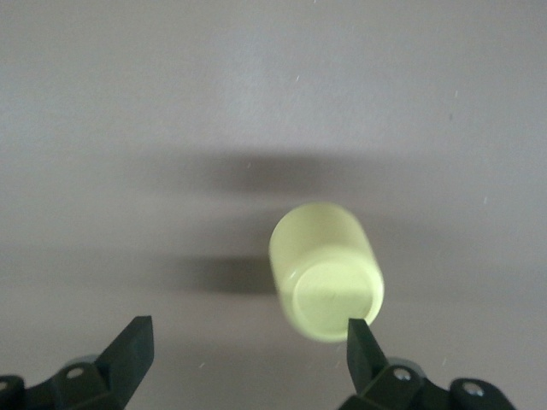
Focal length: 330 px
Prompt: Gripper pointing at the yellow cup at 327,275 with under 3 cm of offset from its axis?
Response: Nope

